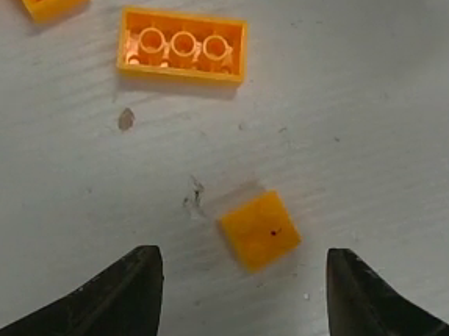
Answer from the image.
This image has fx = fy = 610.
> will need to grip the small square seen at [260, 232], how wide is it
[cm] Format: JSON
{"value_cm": 1.7}
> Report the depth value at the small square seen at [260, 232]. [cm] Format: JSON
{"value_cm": 16.1}
